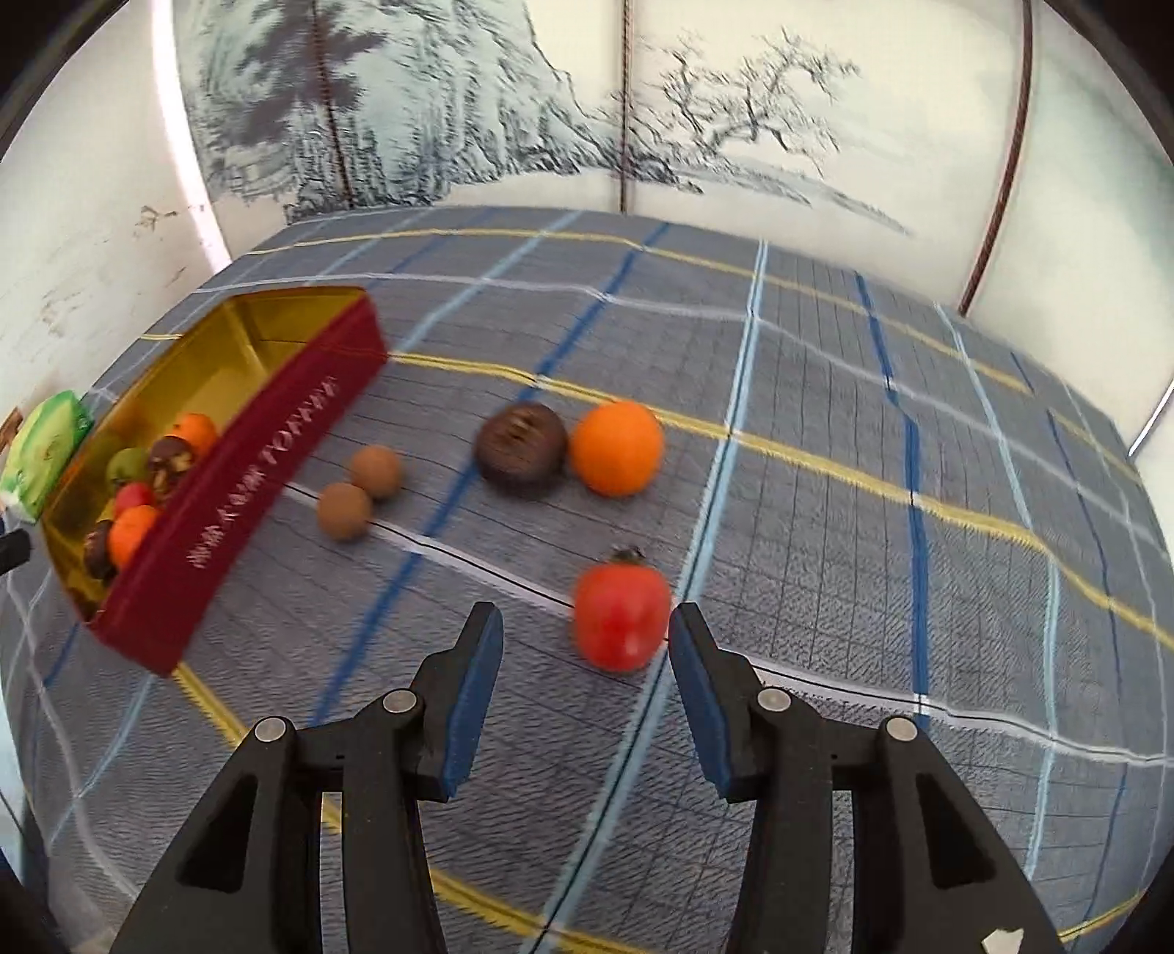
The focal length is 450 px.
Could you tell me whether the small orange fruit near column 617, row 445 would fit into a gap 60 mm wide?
Yep
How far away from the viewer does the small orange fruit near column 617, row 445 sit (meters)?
0.169 m
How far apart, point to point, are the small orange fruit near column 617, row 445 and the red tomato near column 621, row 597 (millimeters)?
62 mm
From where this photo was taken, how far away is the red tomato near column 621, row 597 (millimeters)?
131 mm
